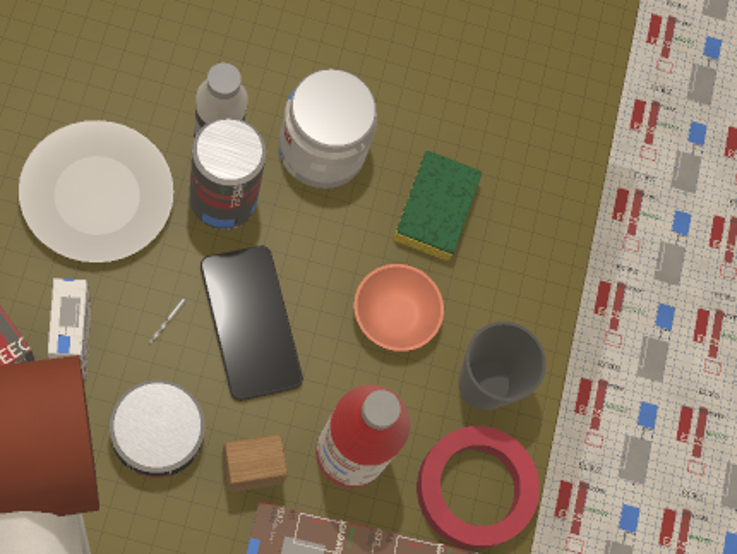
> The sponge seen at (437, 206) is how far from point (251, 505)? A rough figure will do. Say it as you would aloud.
thirty-four centimetres
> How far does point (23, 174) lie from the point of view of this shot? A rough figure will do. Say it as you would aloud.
one hundred thirty-two centimetres
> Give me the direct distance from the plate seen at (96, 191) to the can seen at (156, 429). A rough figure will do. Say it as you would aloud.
twenty-five centimetres
